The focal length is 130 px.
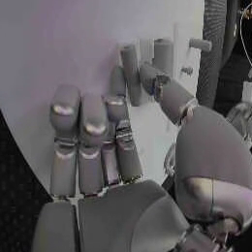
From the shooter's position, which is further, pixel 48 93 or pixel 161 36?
pixel 161 36

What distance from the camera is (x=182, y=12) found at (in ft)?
0.552

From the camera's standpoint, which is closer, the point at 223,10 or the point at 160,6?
the point at 160,6

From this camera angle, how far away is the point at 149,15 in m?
0.130

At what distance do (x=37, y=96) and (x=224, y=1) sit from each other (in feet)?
2.178

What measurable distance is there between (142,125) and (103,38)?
0.381ft

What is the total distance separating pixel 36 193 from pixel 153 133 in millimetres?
186

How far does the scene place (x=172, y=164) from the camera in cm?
32.5

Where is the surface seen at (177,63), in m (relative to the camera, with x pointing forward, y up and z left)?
(0.201, 0.086, -0.087)

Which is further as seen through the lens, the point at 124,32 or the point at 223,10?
the point at 223,10

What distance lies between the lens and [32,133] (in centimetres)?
9.4

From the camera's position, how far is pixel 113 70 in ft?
0.415

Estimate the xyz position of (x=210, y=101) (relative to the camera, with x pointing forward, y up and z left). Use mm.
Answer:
(565, 93, -430)

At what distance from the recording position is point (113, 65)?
126mm

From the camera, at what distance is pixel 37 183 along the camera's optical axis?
0.112 metres

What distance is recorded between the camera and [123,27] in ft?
0.379

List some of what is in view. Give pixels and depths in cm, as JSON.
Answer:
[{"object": "board", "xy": [41, 18], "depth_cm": 6.9}]

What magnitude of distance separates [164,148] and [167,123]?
0.180 ft
